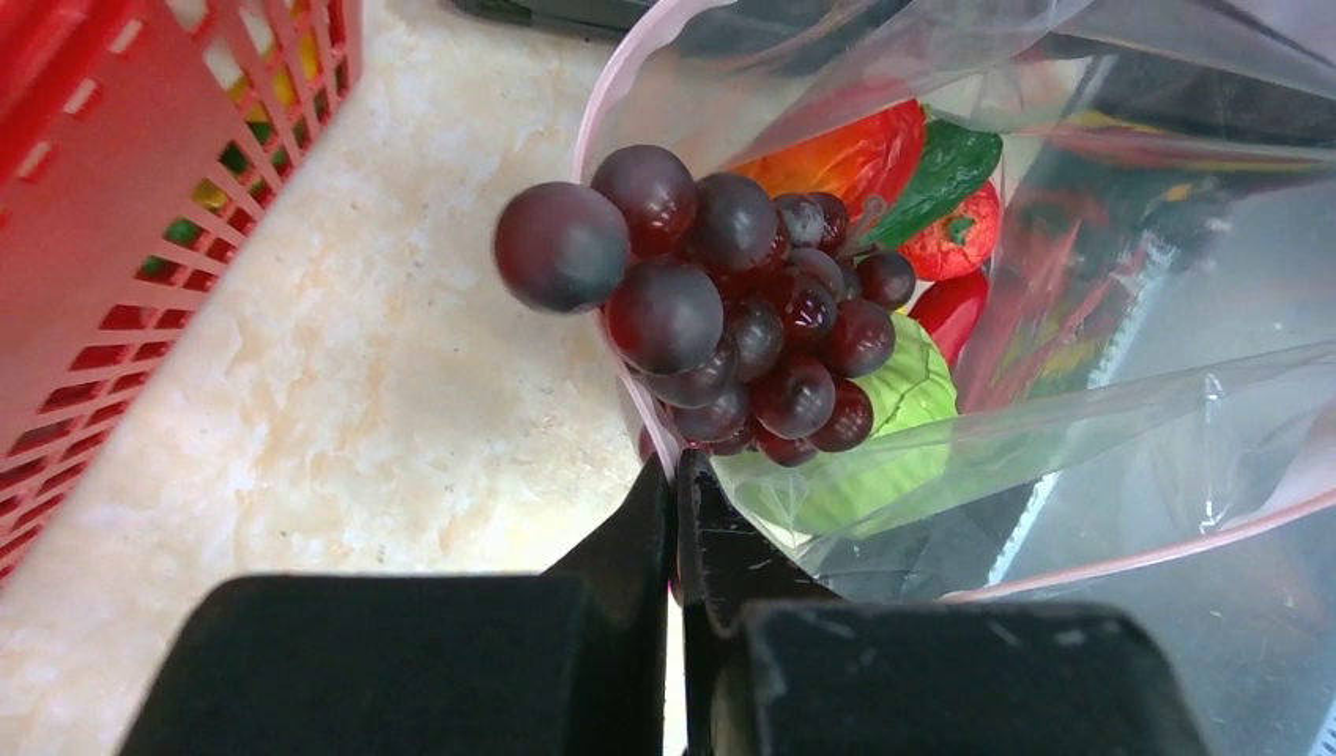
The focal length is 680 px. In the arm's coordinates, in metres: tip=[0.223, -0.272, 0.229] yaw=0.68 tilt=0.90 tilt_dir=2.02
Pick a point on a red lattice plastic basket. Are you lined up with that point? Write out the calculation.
Red lattice plastic basket: pixel (174, 95)
Where the gripper would land if it went straight down: (568, 415)
Offset right in the picture ≈ -0.115 m
Offset up in the picture ≈ 0.089 m
Picture right, in the arm's axes = (cos(yaw), sin(yaw)) = (cos(0.68), sin(0.68)) = (0.778, 0.629)
Picture up, in the arm's axes = (-sin(yaw), cos(yaw)) = (-0.629, 0.778)
Move = offset right × picture right + offset up × picture up = -0.115 × (0.778, 0.629) + 0.089 × (-0.629, 0.778) = (-0.145, -0.003) m
Goal = tip + move = (0.223, -0.272) + (-0.145, -0.003) = (0.078, -0.275) m
Distance to move = √((-0.145)² + (-0.003)²) = 0.145 m
Lined up (within 0.02 m)? 0.145 ≥ 0.02, so no
